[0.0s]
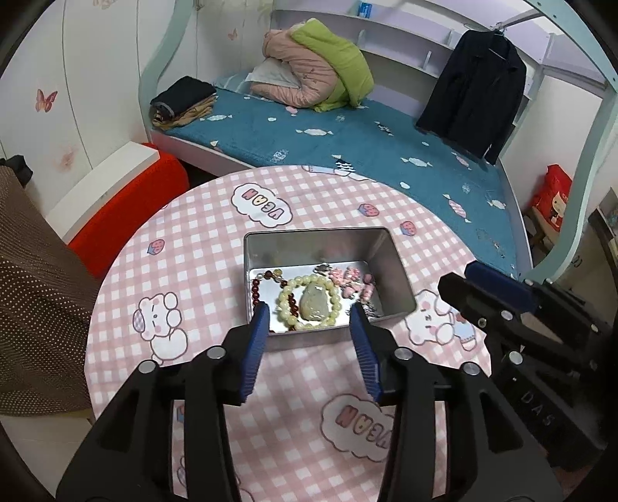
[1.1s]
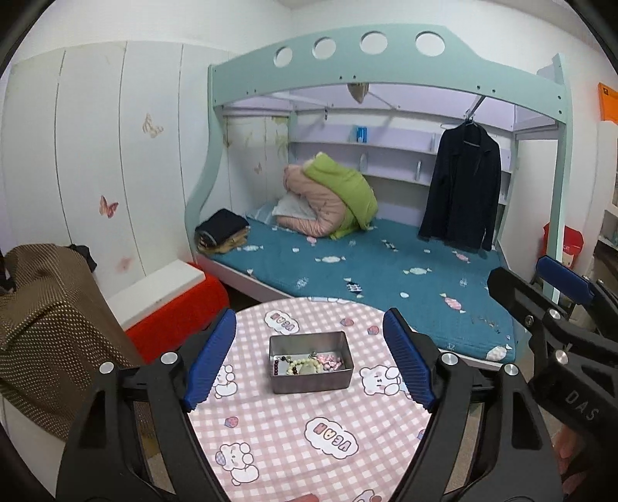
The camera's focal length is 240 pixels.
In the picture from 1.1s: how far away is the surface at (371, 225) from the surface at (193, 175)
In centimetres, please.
approx 133.3 centimeters
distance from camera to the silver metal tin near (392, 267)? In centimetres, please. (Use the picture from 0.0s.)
About 22.5 centimeters from the camera.
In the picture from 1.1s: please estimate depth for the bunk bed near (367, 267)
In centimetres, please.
Depth: 127.8 centimeters.
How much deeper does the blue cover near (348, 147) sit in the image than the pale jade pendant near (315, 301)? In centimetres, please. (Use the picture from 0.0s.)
Roughly 72.1 centimeters.
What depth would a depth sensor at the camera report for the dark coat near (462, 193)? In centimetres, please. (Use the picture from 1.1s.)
Depth: 127.0 centimeters.
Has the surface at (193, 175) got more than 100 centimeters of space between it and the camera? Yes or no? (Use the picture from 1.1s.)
yes
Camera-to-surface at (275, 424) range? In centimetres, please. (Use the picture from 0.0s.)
Somewhere near 17.1 centimeters.
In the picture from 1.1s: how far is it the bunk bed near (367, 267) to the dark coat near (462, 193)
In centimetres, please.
Roughly 80.5 centimeters.
